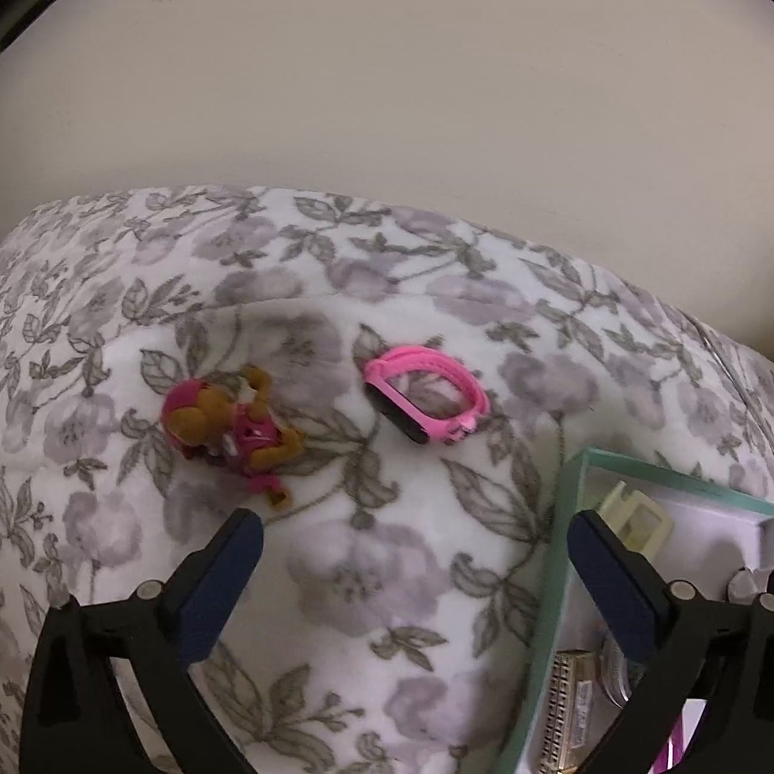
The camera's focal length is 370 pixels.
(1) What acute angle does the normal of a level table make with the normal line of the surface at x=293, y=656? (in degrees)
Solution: 0
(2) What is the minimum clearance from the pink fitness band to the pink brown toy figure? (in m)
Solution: 0.042
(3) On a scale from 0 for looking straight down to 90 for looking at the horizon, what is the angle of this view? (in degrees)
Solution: 31
